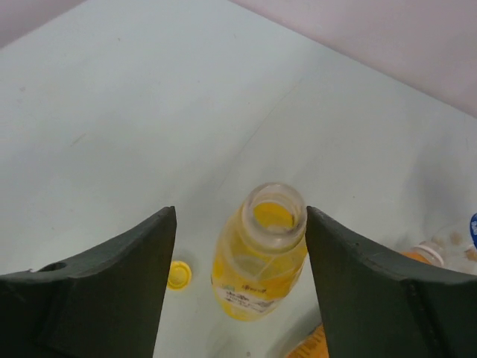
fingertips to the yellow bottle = 3 cm.
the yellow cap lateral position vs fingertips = 7 cm left.
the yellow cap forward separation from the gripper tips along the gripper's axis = 4 cm.
